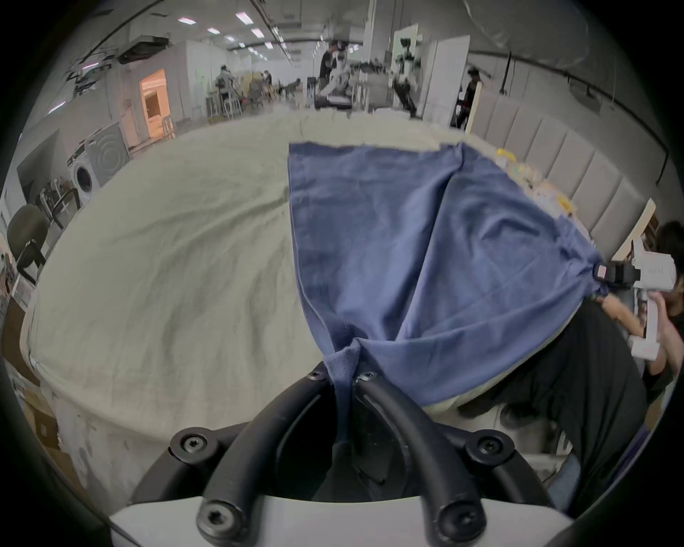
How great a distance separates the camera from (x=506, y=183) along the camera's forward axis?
0.349 meters

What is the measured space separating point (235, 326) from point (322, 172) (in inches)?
9.79

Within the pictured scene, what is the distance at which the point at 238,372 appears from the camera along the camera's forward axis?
0.121 metres

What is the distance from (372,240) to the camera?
0.204 meters

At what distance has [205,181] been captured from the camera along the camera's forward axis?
0.906 feet

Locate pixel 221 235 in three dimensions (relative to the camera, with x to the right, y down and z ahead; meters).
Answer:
(-0.134, -0.042, 0.196)

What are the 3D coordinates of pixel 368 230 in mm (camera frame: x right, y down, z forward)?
(28, -47, 213)

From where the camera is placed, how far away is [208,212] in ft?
0.726

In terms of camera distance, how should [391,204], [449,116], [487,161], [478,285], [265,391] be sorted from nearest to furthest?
1. [265,391]
2. [478,285]
3. [391,204]
4. [487,161]
5. [449,116]

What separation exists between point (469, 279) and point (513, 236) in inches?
6.17

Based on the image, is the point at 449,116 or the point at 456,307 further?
the point at 449,116

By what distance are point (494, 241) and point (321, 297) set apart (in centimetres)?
23.8

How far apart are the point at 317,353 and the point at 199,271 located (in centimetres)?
13.8

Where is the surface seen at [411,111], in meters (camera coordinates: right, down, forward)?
(0.977, -2.300, 2.160)

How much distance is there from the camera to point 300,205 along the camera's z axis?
0.743ft

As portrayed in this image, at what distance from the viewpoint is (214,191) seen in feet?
0.827

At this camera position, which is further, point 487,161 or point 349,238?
point 487,161

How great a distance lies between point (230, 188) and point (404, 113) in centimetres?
299.0

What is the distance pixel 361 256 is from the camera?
0.189 metres

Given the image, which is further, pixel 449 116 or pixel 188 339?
pixel 449 116

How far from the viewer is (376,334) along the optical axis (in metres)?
0.137

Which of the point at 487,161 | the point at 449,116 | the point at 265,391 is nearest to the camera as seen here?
the point at 265,391

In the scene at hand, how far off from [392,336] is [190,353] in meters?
0.155
